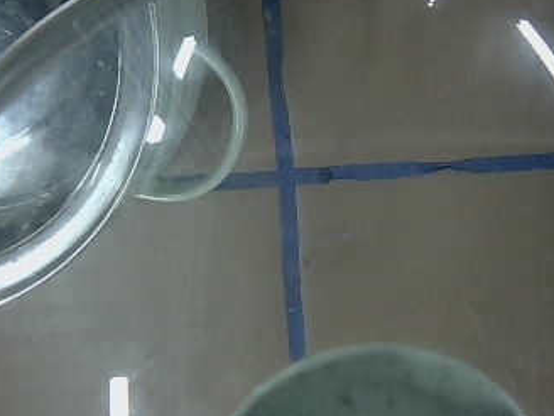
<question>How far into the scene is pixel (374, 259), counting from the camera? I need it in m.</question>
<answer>0.470 m</answer>
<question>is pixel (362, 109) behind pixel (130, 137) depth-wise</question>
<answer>yes</answer>
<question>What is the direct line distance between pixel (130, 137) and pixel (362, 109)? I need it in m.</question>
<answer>0.164 m</answer>
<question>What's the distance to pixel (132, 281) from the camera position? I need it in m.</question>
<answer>0.481 m</answer>
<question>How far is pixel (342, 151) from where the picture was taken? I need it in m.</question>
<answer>0.451 m</answer>
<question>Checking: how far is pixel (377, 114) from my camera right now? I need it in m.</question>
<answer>0.443 m</answer>
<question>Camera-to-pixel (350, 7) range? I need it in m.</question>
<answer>0.426 m</answer>
